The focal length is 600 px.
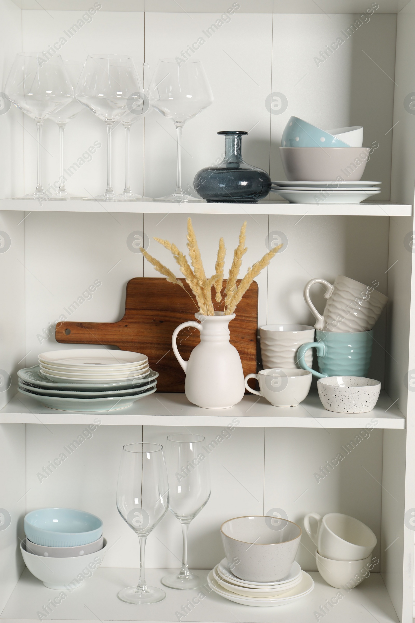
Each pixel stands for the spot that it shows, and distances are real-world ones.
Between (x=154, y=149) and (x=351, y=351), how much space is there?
60 centimetres

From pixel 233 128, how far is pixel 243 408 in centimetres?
59

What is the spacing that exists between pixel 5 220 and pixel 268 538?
2.81 feet

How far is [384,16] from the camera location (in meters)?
1.26

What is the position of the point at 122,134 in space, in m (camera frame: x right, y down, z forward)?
(-0.18, -0.38, 1.30)

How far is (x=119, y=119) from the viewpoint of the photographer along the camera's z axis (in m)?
1.18

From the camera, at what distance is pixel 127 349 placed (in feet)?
4.34

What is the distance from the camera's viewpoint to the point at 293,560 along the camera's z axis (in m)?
1.20

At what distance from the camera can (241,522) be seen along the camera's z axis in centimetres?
130

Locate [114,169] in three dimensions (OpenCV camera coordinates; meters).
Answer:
(-0.20, -0.31, 1.31)

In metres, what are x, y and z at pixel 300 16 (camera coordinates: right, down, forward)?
(0.19, -0.62, 1.27)

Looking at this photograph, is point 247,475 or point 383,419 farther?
point 247,475

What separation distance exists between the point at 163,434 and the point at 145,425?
0.10 metres

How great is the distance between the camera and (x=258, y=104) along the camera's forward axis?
1.28 meters

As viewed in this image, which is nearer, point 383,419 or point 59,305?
point 383,419

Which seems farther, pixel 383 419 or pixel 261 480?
pixel 261 480

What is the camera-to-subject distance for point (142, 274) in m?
1.33

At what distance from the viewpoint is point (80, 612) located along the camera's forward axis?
3.82 ft

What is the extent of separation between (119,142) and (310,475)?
0.85 m

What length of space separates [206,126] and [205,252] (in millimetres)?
269

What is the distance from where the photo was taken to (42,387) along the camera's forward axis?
1.15 meters
